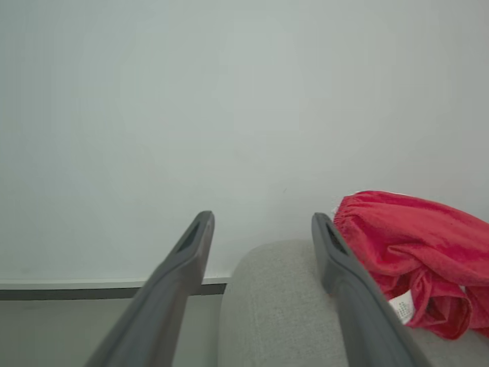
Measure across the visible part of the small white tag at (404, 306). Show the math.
Actual span: about 2.5 cm
Endpoints: (399, 296), (411, 319)
Apparent span = sqrt((411 - 399)^2 + (319 - 296)^2) = 26 px
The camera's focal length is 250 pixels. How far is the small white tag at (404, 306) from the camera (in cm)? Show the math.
Depth = focal length * actual span / apparent span = 250 * 2.5 / 26 = 24.0 cm
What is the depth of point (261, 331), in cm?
29.1
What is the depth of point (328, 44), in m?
0.520
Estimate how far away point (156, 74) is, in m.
0.498
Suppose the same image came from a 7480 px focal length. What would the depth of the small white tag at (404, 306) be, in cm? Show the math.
Depth = focal length * actual span / apparent span = 7480 * 2.5 / 26 = 719.2 cm
